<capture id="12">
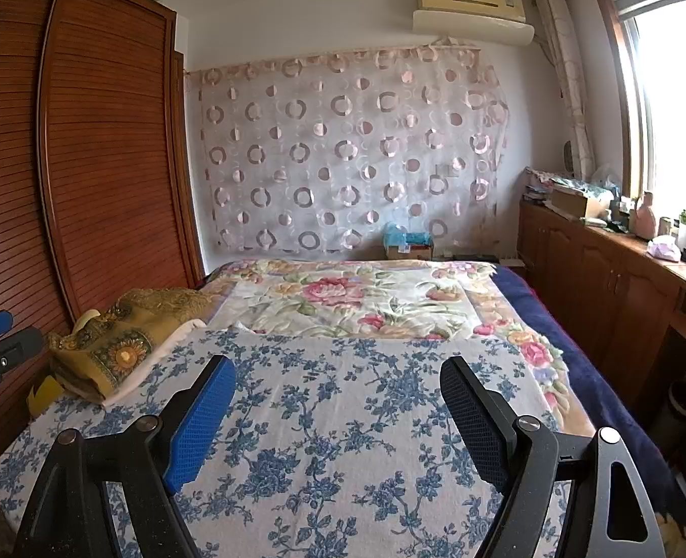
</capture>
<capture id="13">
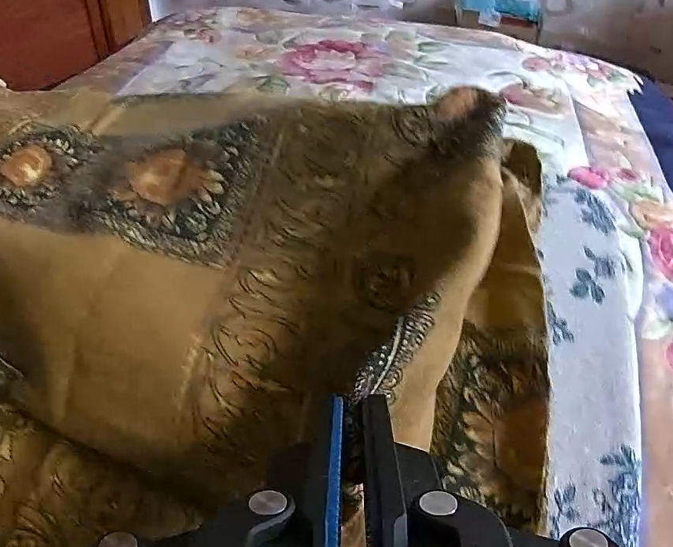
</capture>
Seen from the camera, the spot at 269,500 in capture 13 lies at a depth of 0.08 metres.
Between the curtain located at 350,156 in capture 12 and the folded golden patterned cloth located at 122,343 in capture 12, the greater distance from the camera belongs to the curtain.
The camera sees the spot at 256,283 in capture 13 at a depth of 0.17 metres.
